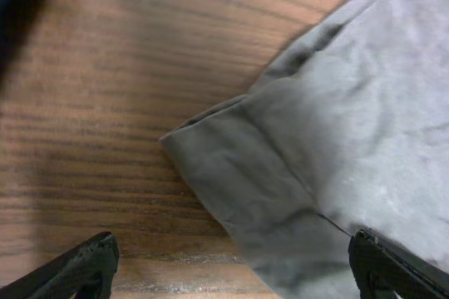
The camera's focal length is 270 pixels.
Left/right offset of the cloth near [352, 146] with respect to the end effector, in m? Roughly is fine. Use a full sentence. Compared with the fingertips, the cloth near [352, 146] sits off to the side by 0.07 metres right.
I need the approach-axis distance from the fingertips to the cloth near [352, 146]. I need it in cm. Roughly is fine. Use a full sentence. Measured along the approach axis, the fingertips are short of the cloth near [352, 146] by 7 centimetres.
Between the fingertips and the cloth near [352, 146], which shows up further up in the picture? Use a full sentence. The cloth near [352, 146] is further up in the picture.
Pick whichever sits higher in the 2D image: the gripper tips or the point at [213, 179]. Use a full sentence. In the 2D image, the point at [213, 179] appears higher than the gripper tips.
